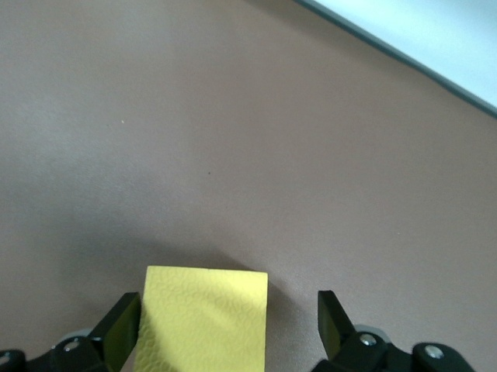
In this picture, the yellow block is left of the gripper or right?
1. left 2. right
1.
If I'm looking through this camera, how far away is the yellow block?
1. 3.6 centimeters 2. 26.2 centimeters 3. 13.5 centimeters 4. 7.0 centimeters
3.
